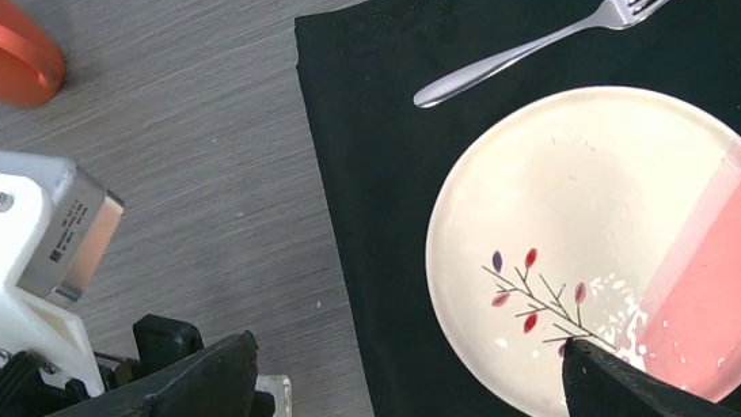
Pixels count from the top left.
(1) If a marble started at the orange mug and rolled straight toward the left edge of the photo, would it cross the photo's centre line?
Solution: No.
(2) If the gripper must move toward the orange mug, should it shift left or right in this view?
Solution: Left.
